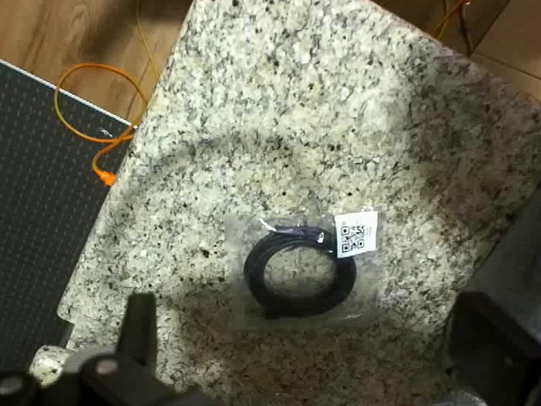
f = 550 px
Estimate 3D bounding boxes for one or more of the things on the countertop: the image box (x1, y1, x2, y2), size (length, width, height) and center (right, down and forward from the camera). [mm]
1. clear plastic bag: [225, 209, 386, 330], [186, 160, 32], [43, 90, 669] mm

